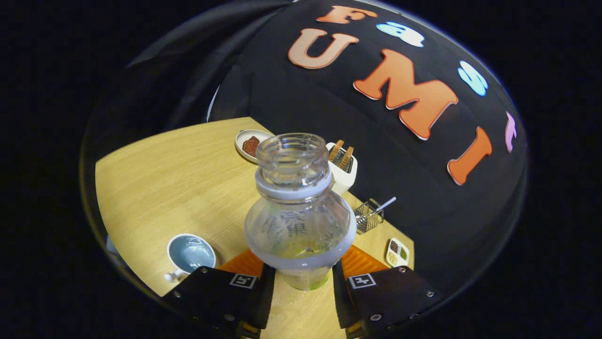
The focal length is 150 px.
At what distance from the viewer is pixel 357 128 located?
523 millimetres

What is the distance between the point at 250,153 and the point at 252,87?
487mm

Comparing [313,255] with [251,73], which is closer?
[313,255]

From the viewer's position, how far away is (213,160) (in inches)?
15.99

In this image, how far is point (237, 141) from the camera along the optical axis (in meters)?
0.498

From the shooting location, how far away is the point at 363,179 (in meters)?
0.589

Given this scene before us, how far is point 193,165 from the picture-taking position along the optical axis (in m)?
0.352

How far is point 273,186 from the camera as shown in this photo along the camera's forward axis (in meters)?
0.068

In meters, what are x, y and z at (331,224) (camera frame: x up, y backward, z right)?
(-0.030, -0.079, 0.014)

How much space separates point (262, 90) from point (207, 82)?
1.238 feet

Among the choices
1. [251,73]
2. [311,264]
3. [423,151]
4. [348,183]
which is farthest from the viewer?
[251,73]

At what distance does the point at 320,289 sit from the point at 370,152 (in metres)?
0.528

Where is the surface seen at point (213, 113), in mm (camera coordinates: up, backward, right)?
(479, -828, -619)

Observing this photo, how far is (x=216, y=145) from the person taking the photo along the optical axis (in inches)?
18.11

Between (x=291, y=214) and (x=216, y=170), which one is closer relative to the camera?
(x=291, y=214)

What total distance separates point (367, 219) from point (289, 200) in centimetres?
44.6

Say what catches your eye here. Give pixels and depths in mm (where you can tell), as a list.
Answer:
- white cup (190, 254): 182 mm
- table (178, 174): 305 mm
- small divided dish (397, 252): 436 mm
- metal utensil (386, 204): 453 mm
- clear plastic bottle (299, 207)

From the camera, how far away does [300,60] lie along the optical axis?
491 millimetres
